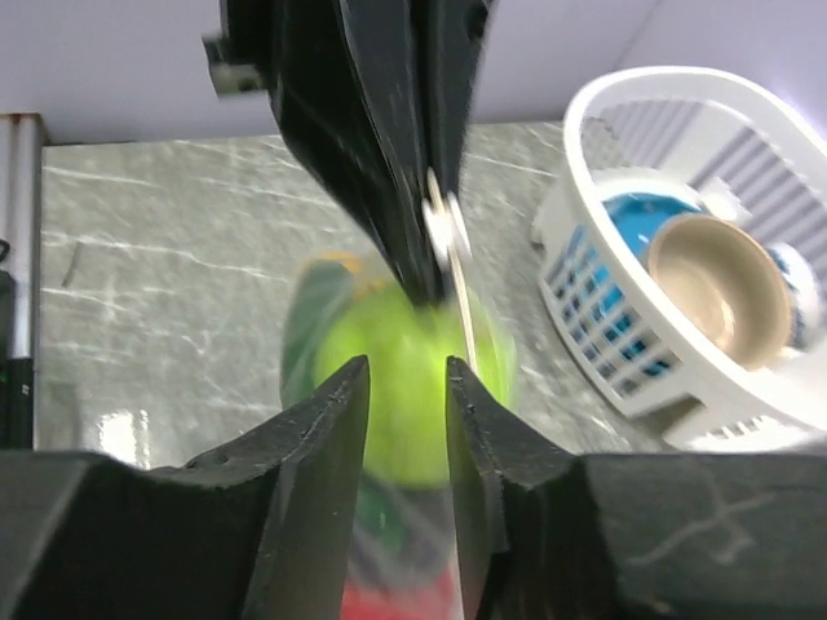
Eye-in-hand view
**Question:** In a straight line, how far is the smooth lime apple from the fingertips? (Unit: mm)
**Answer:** 19 mm

